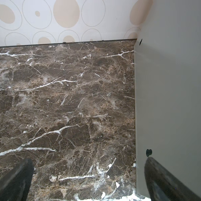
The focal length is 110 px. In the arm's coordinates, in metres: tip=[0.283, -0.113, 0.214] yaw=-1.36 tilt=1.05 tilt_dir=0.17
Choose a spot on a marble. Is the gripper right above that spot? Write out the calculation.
Marble: at (42, 104)
Spot straight below the gripper: (80, 174)
Offset right in the picture ~ -0.125 m
Offset up in the picture ~ 0.175 m
Picture right, in the arm's axes = (cos(yaw), sin(yaw)) = (cos(-1.36), sin(-1.36)) = (0.209, -0.978)
Picture up, in the arm's axes = (-sin(yaw), cos(yaw)) = (0.978, 0.209)
Move = offset right * picture right + offset up * picture up = -0.125 * (0.209, -0.978) + 0.175 * (0.978, 0.209) = (0.145, 0.159) m
Target = tip + move = (0.283, -0.113) + (0.145, 0.159) = (0.428, 0.046) m
Length of the move = sqrt(0.145**2 + 0.159**2) = 0.215 m
Lined up (within 0.02 m)? 0.215 >= 0.02, so no
